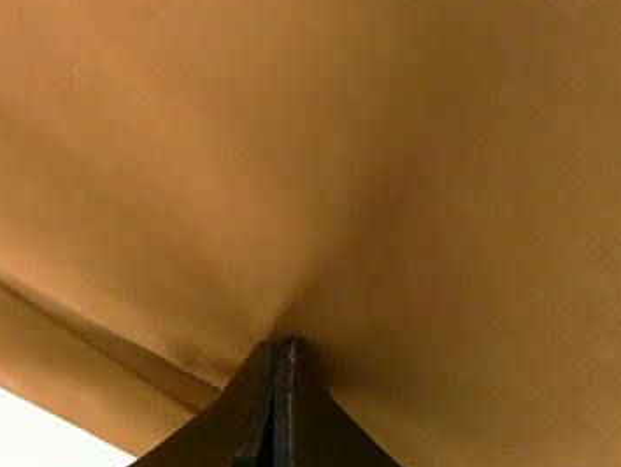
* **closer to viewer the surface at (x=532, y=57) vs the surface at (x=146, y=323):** the surface at (x=532, y=57)
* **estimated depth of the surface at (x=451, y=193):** 11.7 centimetres
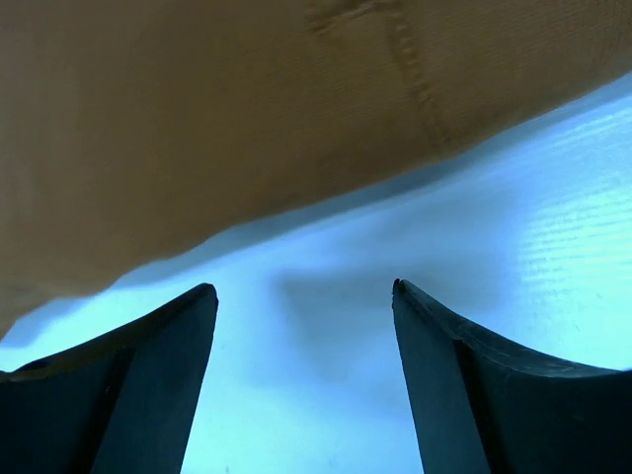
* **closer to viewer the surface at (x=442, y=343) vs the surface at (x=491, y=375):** the surface at (x=491, y=375)
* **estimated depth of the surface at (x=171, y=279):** 22.2 centimetres
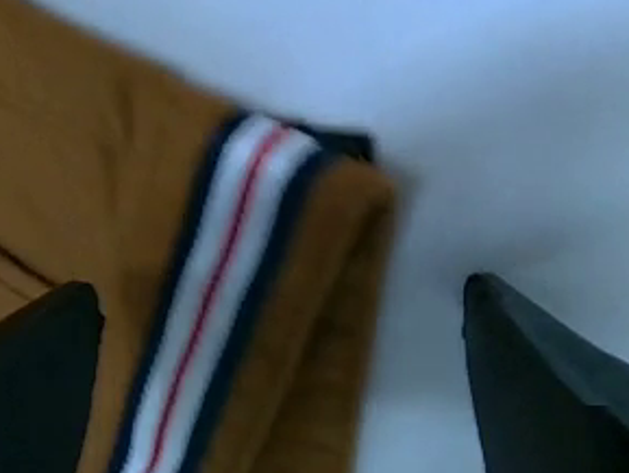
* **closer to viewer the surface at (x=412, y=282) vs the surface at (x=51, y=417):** the surface at (x=51, y=417)
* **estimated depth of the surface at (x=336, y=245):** 15.2 centimetres
